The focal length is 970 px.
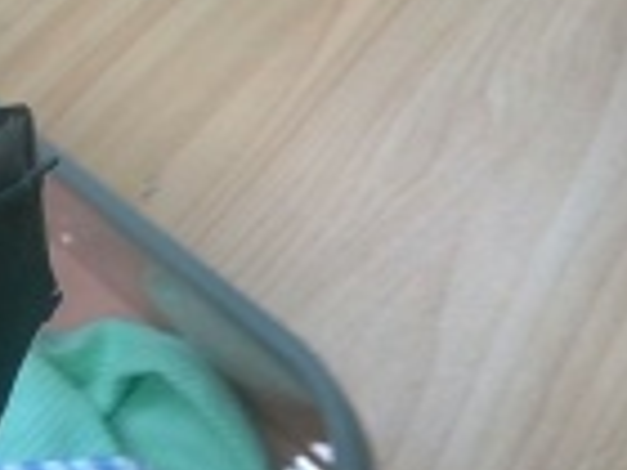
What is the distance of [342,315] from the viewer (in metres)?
0.284

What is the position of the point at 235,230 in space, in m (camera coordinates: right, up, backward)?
(-0.025, 0.002, -0.310)

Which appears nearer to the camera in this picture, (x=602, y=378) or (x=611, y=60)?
(x=602, y=378)

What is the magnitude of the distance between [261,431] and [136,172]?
0.115 metres

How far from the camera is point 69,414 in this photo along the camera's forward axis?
263 mm

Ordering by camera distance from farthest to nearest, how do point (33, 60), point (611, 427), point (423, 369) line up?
point (33, 60) > point (423, 369) > point (611, 427)

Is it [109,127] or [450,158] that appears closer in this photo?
[450,158]

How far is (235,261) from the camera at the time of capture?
304 mm

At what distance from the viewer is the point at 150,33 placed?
367mm

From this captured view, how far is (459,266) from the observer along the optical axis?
0.281 m

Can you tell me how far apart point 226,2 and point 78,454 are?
0.182m

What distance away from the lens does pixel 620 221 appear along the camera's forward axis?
27.4 cm

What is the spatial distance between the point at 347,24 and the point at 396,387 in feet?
0.452

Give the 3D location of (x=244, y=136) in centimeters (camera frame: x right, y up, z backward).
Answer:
(-2.3, 3.4, -32.8)

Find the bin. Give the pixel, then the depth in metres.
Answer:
(279, 333), 0.182 metres

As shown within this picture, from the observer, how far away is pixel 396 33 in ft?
1.090

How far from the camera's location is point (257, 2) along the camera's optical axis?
0.360 meters
